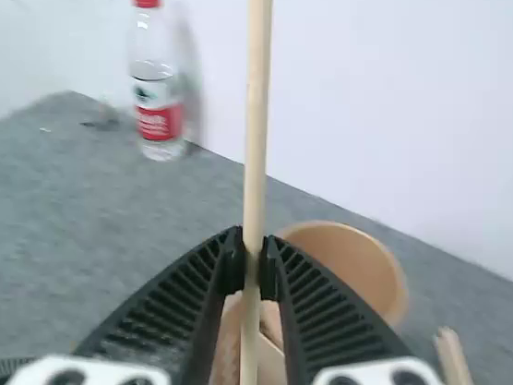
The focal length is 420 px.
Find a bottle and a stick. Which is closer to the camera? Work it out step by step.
Bottle: pixel (158, 90), depth ≈ 57.1 cm
Stick: pixel (256, 176), depth ≈ 12.4 cm
Compare the depths: 12.4 < 57.1
Closer to the camera: stick
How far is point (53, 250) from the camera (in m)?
0.481
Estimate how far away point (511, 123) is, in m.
0.419
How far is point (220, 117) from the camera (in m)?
0.634
